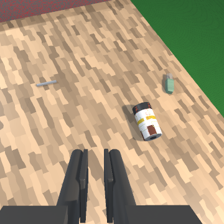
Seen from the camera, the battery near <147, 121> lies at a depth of 38.9 centimetres.
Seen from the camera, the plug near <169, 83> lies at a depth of 46.6 centimetres.
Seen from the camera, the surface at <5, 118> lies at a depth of 36.6 centimetres.
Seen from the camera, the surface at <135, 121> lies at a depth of 42.0 centimetres.
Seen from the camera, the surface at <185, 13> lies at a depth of 171.9 centimetres.
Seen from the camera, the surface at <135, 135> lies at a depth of 40.7 centimetres.
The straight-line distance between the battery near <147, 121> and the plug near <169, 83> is 12.0 centimetres.
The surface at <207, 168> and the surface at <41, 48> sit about 38.6 centimetres from each other.
